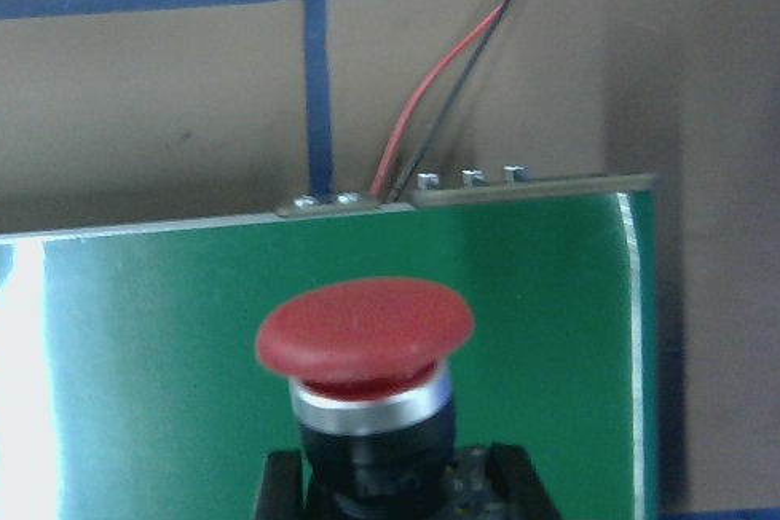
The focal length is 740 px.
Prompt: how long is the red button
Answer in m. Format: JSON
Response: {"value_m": 0.043}

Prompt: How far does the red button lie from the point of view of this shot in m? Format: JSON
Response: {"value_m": 0.139}

